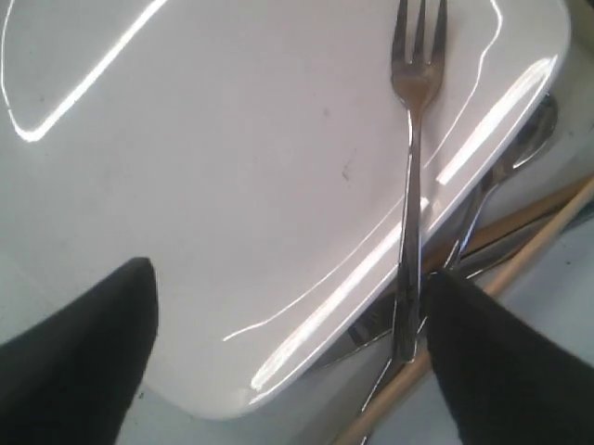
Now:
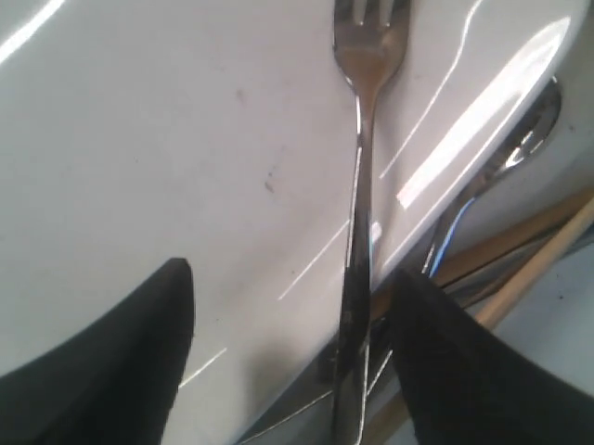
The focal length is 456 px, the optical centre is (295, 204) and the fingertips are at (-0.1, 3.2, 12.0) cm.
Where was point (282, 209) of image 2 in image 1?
[355, 191]
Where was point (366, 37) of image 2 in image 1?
[414, 71]
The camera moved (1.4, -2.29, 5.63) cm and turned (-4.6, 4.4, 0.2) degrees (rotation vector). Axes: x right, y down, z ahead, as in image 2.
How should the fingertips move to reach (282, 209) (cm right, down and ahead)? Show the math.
Same point in image 1: (355, 191)
Lens distortion: small
Without the rotation = (355, 191) rotated by (4.6, -4.4, -0.2) degrees = (320, 154)
Parallax in y = 154 - 209 = -55 px
Pixels from centre = 154 - 204 = -50 px
Depth = (focal length * move down - pixels from centre * move ahead) / parallax = (456 * (-2.29) - (-50) * 5.63) / (-55) = (-1044.24 - (-281.5)) / (-55) = -762.74 / (-55) = 13.9 cm
Right of the camera = (x - centre x) * depth / focal length = (282 - 295) * 13.9 / 456 = -0.4 cm
Down from the camera = (y - centre y) * depth / focal length = (209 - 204) * 13.9 / 456 = 0.2 cm
Offset = (right, down, depth) - fingertips = (-0.4, 0.2, 13.9) - (-0.1, 3.2, 12.0) = (-0.3, -3.0, 1.9) cm
Is that point where the fingertips would close? no
